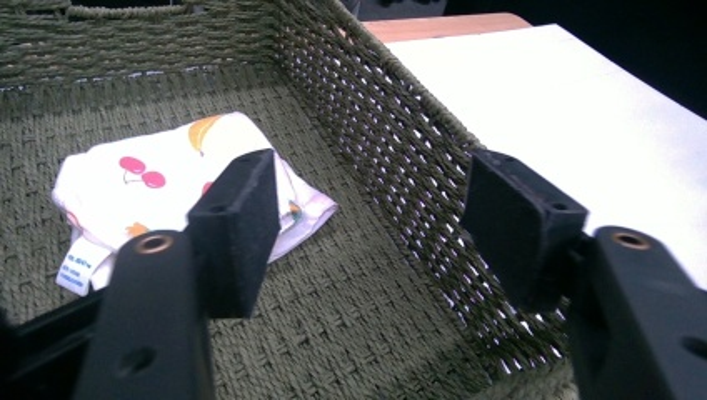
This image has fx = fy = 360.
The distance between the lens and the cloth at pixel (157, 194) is 238 mm.
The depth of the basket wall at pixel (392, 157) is 250 mm.
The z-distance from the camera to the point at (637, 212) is 363 mm.
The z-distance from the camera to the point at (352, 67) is 263 mm.
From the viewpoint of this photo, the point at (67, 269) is 193 mm away.
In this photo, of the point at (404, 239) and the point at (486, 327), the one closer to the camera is the point at (486, 327).
